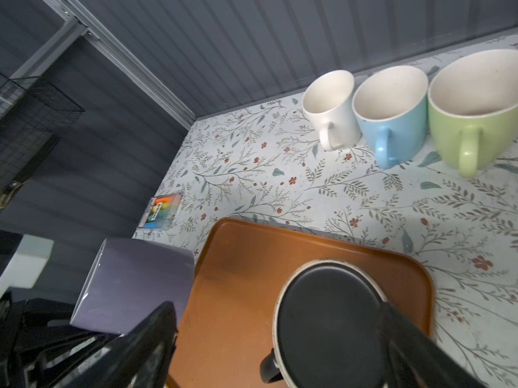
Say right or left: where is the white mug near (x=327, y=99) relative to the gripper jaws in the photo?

Right

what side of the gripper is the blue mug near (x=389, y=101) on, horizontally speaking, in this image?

Right

